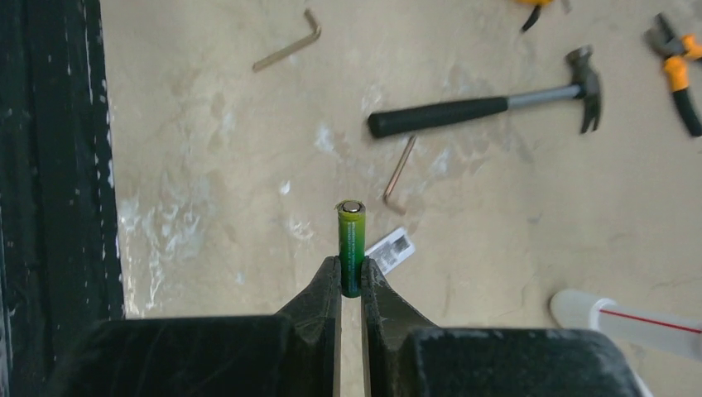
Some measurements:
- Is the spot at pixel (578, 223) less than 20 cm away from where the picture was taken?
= nope
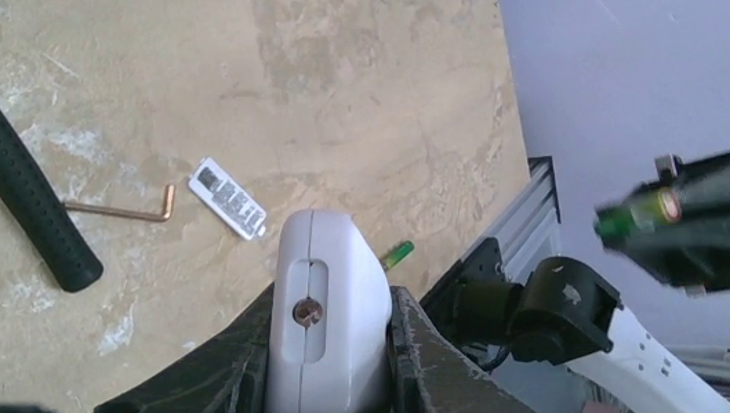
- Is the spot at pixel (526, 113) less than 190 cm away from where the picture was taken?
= yep
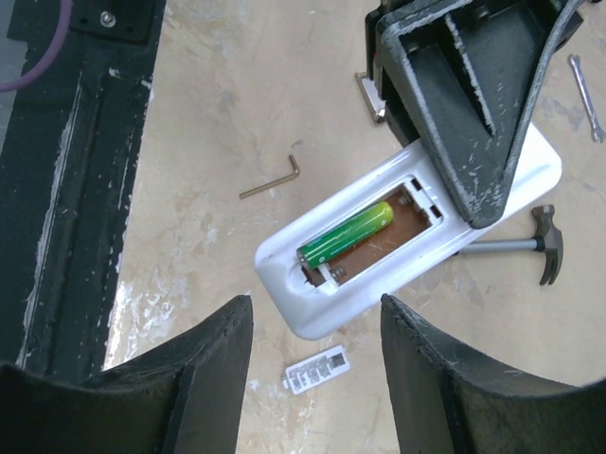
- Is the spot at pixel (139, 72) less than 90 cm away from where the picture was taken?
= yep
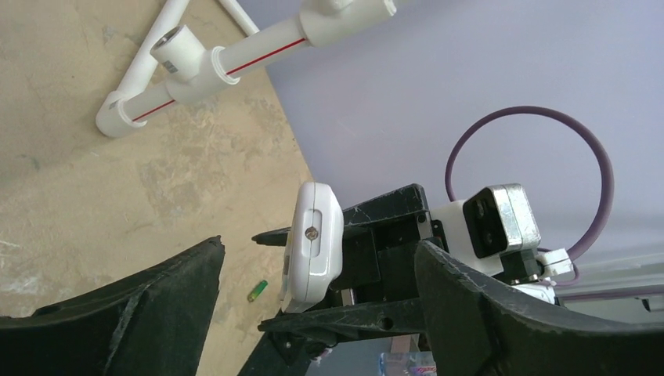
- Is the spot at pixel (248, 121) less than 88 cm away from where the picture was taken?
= yep
